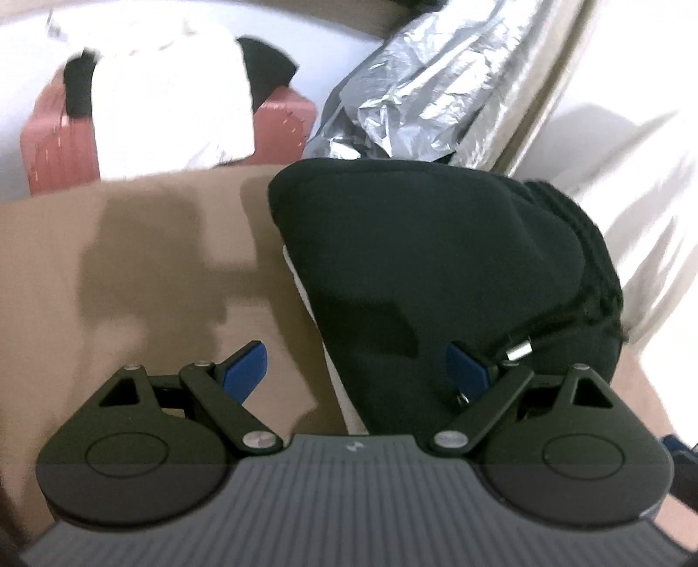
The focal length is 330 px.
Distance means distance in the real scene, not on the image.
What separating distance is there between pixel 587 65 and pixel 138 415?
56.46 inches

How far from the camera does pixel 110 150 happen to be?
263mm

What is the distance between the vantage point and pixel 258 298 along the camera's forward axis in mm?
256

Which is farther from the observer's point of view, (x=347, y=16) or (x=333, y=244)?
(x=347, y=16)

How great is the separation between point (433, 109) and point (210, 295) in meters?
0.813

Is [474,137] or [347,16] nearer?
[347,16]

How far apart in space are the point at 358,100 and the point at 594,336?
689 millimetres

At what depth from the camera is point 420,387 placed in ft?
0.571

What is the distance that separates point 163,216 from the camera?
26.7 centimetres

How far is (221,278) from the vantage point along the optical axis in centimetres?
25.3

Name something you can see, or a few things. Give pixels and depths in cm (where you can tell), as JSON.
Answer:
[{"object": "brown worktop", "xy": [131, 262], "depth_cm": 22.5}, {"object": "reddish suitcase", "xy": [57, 144]}, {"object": "foil sheet", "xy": [419, 96], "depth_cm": 74.1}, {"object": "folded hoodie", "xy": [419, 262], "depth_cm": 21.1}]

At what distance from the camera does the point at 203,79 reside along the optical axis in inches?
11.26

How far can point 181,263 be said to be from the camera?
24.6 cm

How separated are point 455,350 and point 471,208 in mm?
151

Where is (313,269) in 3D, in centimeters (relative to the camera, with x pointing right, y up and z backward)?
(-2.5, 0.8, -20.7)

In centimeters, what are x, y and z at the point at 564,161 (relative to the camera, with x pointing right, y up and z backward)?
(76.4, 43.8, -94.3)

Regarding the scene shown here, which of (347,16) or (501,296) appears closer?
(501,296)

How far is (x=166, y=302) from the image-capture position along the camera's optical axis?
21.9 cm
